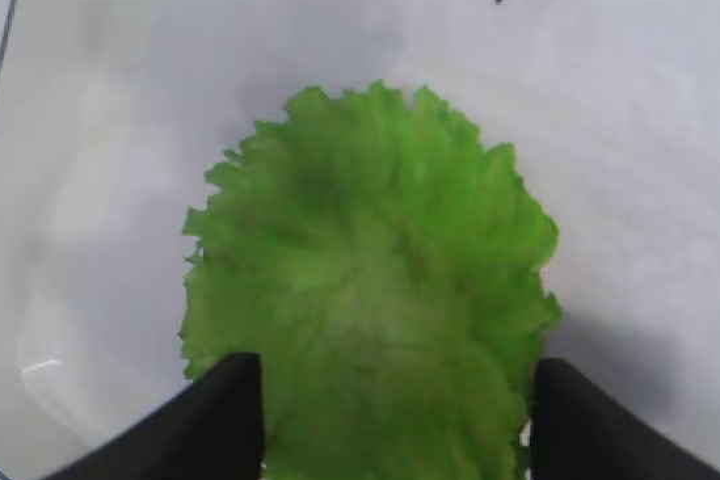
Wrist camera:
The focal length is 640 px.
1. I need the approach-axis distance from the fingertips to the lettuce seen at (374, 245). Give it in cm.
3.8 cm.
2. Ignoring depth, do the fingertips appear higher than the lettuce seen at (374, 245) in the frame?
No.
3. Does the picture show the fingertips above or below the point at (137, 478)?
Above.
